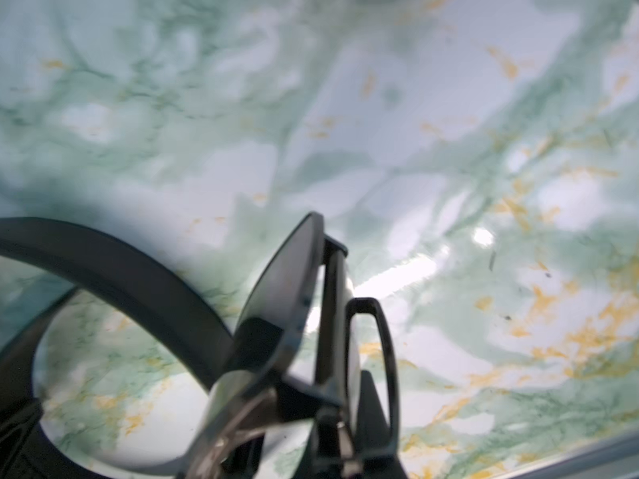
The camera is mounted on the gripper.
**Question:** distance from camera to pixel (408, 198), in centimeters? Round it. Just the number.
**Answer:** 13

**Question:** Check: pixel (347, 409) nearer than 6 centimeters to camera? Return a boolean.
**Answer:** false

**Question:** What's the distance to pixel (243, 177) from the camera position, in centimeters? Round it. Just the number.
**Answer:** 13

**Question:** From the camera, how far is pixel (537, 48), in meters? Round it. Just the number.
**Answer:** 0.10

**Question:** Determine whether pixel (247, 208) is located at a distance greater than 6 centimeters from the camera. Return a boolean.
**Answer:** true

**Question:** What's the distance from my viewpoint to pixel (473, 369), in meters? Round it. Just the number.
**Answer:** 0.15

